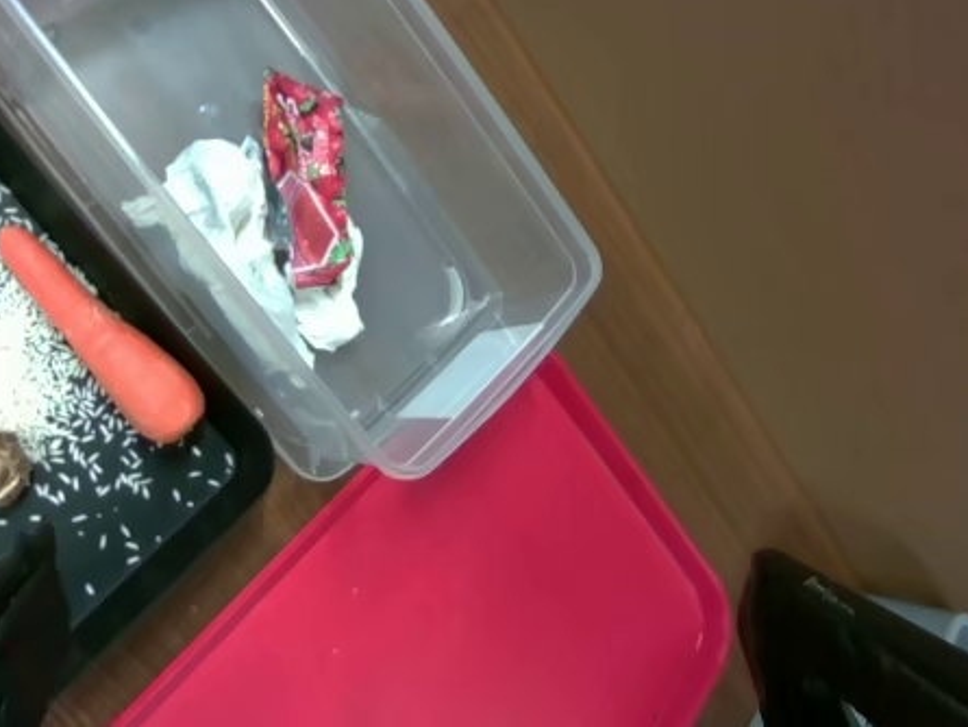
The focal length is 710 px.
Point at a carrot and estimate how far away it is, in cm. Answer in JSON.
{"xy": [153, 390], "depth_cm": 34.3}
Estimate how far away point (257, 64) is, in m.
0.443
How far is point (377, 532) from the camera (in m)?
0.420
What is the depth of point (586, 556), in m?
0.488
